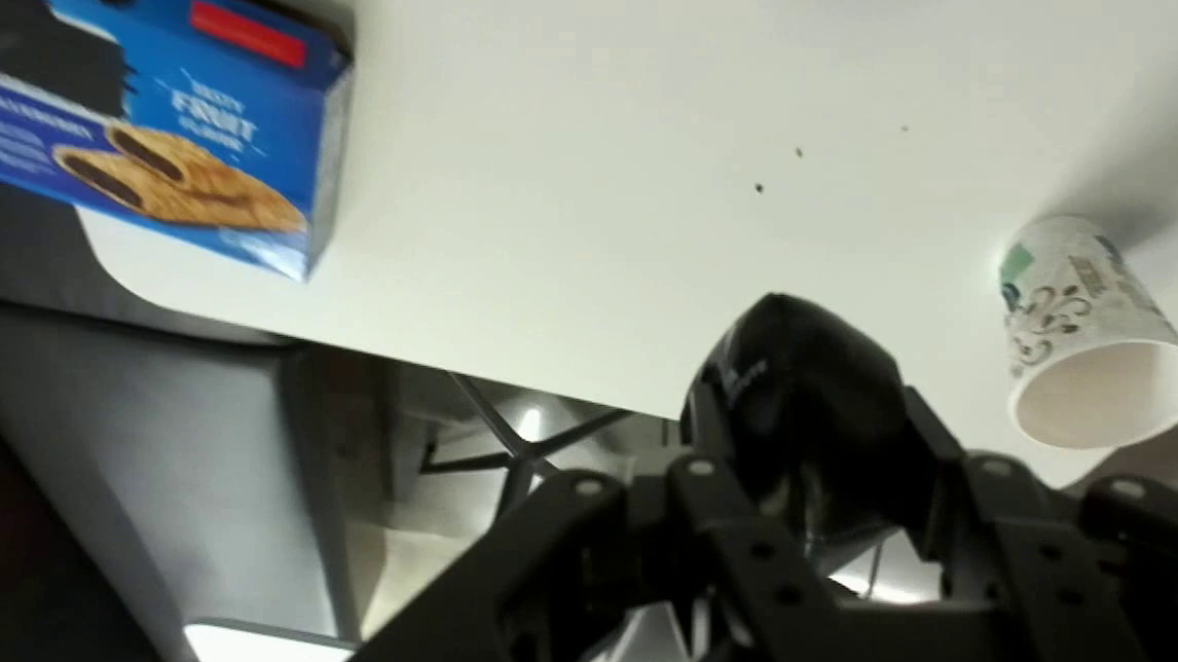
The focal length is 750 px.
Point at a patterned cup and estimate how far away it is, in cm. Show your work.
Pixel: (1075, 307)
Edges: (1004, 259), (1146, 439)
Size in the image = sqrt((1146 - 1004)^2 + (439 - 259)^2) = 229 px
Physical size: about 12.2 cm
Depth = focal length * physical size / size in the image = 750 * 12.2 / 229 = 40.0 cm
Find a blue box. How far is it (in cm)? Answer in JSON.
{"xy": [201, 131], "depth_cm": 37.4}
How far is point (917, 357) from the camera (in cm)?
53.2
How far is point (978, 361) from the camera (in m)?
0.529
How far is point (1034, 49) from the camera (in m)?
0.365
